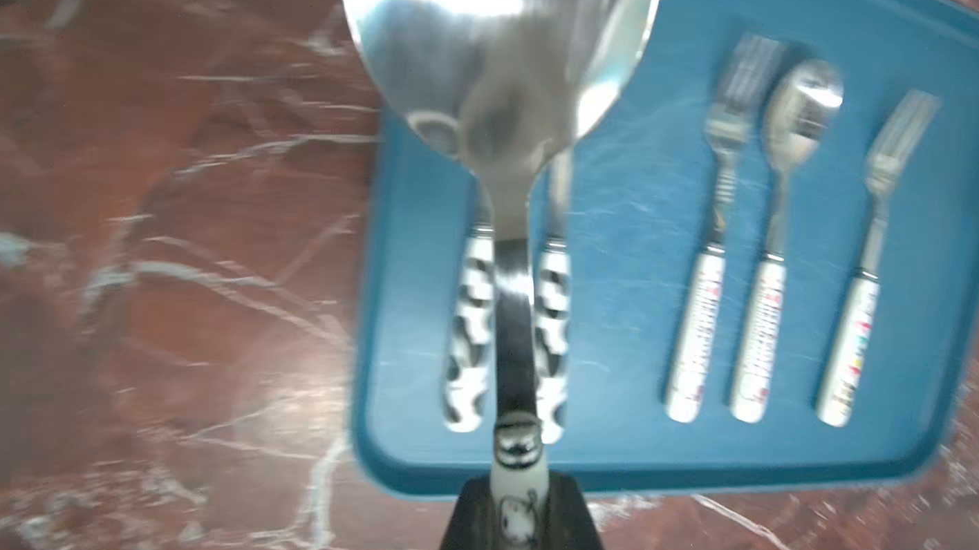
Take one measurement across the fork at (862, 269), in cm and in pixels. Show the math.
Actual span ~ 18.9 cm
Endpoints: (820, 419), (914, 89)
Apparent span = sqrt((914 - 820)**2 + (419 - 89)**2) = 343 px
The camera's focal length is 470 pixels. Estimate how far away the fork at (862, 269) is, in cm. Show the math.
Distance = focal length * actual span / apparent span = 470 * 18.9 / 343 = 25.9 cm
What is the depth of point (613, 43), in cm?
11.6
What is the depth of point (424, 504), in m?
0.221
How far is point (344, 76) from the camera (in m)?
0.186
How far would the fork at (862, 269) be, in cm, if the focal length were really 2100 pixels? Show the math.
Distance = focal length * actual span / apparent span = 2100 * 18.9 / 343 = 115.7 cm
